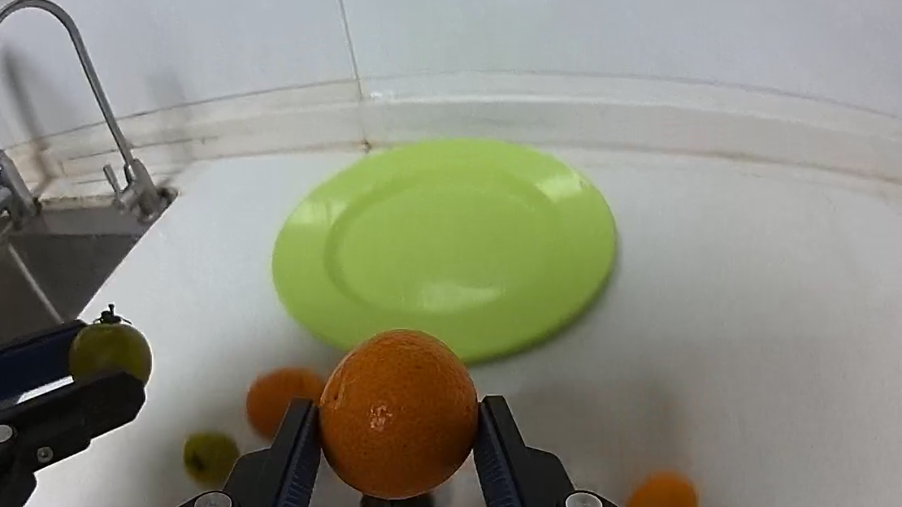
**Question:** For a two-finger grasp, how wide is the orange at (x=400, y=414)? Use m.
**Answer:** Approximately 0.036 metres.

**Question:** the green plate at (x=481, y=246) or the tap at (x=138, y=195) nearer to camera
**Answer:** The green plate sits closer.

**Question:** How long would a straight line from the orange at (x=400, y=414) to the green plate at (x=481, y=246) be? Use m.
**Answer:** My estimate is 0.225 metres.

